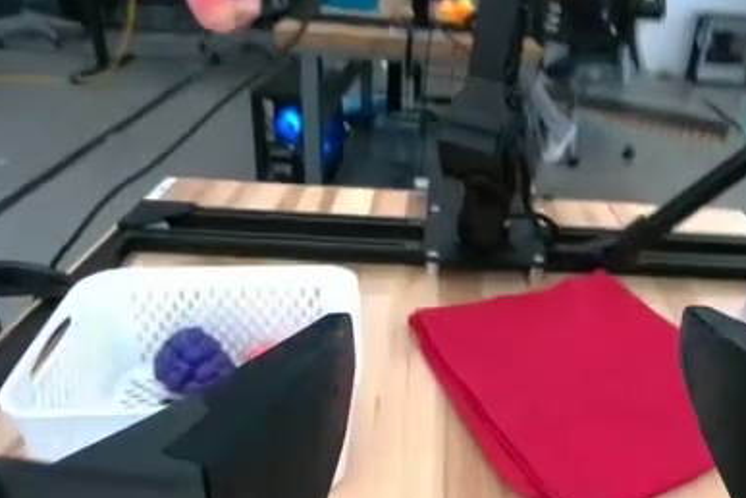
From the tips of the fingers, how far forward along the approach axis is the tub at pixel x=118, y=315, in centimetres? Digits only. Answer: 30.8
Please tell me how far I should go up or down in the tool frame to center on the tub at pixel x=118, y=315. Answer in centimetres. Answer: down by 16.0
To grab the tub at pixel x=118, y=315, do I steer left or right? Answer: left
